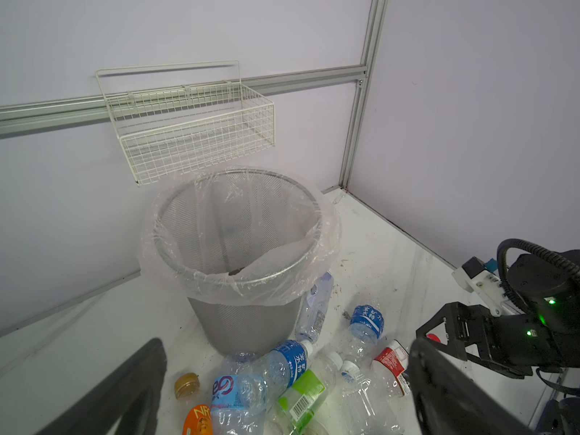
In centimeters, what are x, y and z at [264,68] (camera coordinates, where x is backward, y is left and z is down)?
(-58.3, 6.1, -33.4)

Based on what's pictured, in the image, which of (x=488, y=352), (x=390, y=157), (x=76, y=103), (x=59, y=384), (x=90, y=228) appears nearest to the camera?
(x=488, y=352)

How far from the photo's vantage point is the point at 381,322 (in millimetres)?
520

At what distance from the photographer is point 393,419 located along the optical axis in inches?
17.42

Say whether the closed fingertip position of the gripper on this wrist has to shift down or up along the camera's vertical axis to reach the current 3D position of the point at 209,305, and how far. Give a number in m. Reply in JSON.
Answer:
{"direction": "down", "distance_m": 0.076}

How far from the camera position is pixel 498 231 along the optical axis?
0.636 meters

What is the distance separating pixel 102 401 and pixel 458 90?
79.3cm

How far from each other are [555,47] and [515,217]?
1.097ft

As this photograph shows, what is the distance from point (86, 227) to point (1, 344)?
0.268 m

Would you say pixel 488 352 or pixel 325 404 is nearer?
pixel 488 352

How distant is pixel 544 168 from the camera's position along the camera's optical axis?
20.76 inches

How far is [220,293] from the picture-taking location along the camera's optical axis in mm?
303

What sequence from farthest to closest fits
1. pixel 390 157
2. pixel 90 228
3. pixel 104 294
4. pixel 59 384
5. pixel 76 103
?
1. pixel 390 157
2. pixel 104 294
3. pixel 90 228
4. pixel 59 384
5. pixel 76 103

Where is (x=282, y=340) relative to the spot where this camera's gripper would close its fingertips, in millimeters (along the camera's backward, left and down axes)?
(-413, 15, 188)

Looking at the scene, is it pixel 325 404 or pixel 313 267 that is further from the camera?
pixel 325 404

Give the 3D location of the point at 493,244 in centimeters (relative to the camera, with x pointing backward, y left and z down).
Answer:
(-65.6, -54.5, 6.7)

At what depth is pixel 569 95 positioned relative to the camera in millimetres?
465

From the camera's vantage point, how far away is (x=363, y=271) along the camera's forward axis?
0.681 m

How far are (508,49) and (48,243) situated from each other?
1036 mm

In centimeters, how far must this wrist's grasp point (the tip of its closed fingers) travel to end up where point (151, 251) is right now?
30.0

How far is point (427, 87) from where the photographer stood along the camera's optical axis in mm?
657

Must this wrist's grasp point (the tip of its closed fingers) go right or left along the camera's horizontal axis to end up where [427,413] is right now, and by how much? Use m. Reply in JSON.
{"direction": "right", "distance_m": 0.048}

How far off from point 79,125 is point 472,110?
0.846m

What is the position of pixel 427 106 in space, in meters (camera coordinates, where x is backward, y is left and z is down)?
(-0.672, -0.381, -0.286)

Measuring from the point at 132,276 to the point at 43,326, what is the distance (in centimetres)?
18.2

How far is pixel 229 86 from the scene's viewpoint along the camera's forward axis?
53.8 centimetres

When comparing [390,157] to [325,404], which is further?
[390,157]
